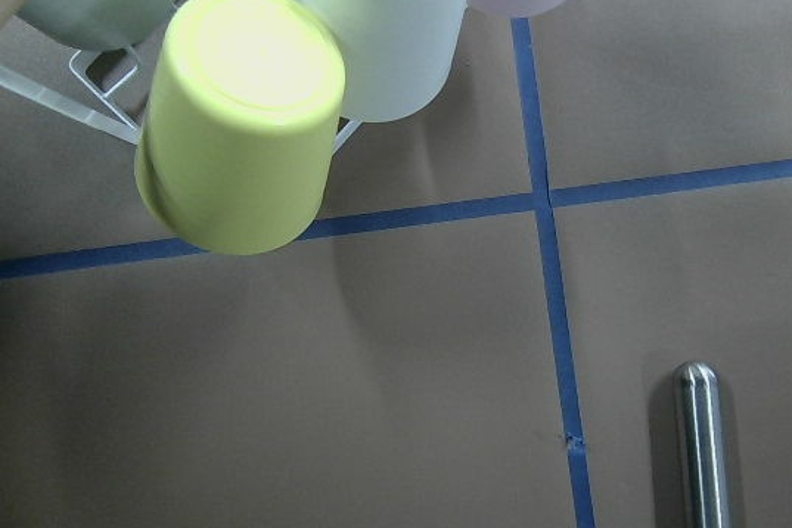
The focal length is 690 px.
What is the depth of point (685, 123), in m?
0.38
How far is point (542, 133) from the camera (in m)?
0.37
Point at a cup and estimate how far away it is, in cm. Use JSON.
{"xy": [247, 90], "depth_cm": 21.4}
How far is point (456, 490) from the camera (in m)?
0.37
